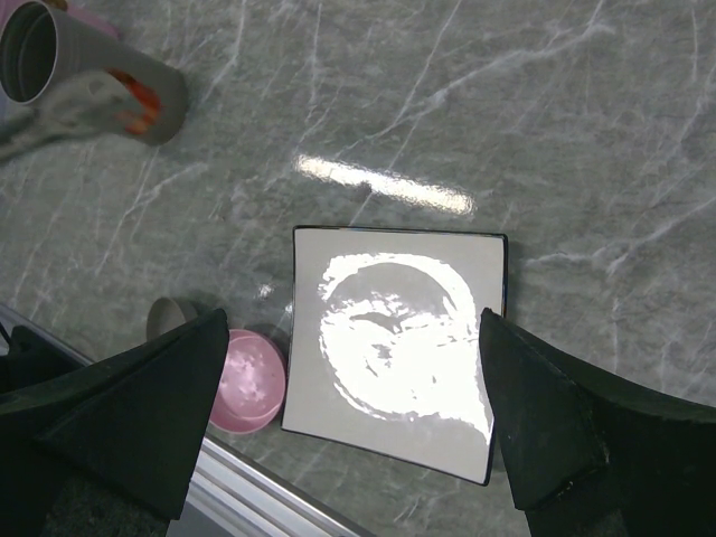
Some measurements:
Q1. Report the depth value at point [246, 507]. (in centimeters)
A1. Roughly 50.7 cm.

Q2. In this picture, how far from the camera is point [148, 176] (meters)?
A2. Roughly 0.580 m.

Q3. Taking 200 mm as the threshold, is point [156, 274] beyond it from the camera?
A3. Yes.

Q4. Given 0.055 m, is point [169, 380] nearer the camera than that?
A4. No.

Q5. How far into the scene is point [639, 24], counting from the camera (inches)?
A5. Roughly 13.7 in.

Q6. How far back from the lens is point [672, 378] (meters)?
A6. Roughly 0.338 m.

